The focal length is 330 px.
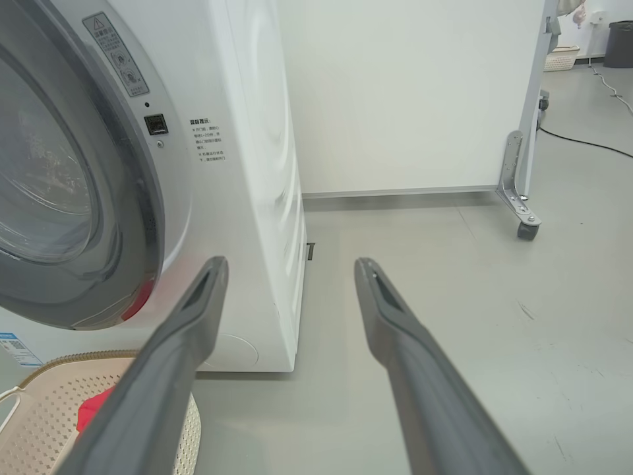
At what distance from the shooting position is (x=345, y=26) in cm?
73.3

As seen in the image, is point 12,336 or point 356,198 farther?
point 356,198

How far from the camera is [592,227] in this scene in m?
0.88

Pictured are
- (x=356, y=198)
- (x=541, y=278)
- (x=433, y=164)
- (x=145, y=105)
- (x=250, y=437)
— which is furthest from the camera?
(x=356, y=198)

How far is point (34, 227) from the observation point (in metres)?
0.41

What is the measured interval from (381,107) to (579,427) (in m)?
0.72

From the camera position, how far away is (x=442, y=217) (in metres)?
0.98

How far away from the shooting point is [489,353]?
23.66 inches

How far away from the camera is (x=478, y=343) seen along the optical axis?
0.62 meters

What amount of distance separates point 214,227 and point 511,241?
30.37 inches

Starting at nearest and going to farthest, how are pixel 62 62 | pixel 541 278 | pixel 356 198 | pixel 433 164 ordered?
1. pixel 62 62
2. pixel 541 278
3. pixel 433 164
4. pixel 356 198

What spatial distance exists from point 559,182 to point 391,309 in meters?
1.26

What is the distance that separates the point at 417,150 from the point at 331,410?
0.68 meters

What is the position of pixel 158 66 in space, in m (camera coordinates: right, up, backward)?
(-0.143, 0.157, -0.279)

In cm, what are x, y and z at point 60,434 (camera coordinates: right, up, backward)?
(-40.7, -31.7, -46.4)

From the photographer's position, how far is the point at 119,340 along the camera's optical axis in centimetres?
50.8

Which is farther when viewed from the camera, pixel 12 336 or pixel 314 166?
pixel 314 166

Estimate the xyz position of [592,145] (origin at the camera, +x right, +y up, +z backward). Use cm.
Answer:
(101.8, 34.1, -129.1)

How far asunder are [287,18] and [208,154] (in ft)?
1.88

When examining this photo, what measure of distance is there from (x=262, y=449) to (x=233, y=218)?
35.7 cm

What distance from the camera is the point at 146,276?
33.8cm

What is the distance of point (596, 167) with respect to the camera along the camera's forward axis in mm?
1151
